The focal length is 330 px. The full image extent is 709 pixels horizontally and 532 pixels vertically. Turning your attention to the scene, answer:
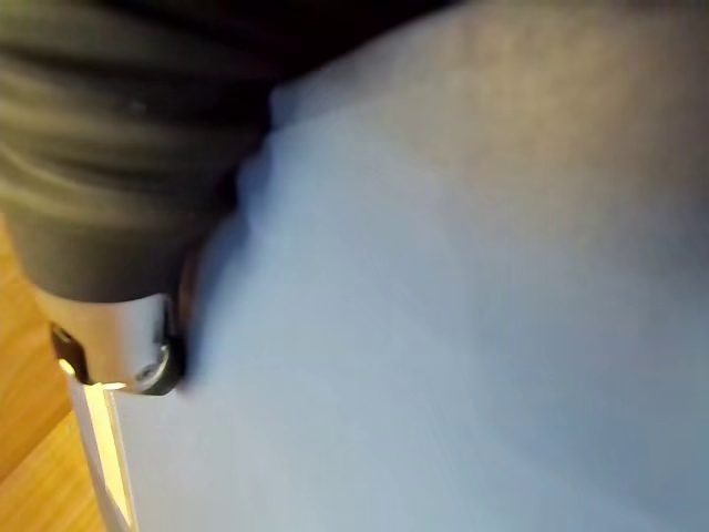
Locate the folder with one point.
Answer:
(443, 334)

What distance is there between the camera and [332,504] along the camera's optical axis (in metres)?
0.10

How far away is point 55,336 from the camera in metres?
0.11

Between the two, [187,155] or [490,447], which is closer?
[187,155]

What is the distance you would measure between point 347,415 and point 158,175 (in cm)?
7.9

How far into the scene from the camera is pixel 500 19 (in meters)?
0.07

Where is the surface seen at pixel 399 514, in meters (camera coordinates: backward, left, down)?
(-0.086, -0.014, 0.061)

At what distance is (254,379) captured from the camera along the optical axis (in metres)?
0.11

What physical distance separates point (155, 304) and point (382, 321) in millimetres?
76

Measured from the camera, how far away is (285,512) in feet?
0.38

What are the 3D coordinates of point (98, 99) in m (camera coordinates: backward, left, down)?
(-0.088, 0.066, -0.048)

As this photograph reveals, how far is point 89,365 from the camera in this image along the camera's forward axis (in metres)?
0.12

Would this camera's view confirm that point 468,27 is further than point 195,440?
No

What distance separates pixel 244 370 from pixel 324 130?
0.254 ft

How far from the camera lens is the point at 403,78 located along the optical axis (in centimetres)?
10.4

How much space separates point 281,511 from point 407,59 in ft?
0.47

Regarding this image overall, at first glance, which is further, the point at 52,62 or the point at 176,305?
the point at 176,305

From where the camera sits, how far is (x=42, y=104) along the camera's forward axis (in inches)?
3.54
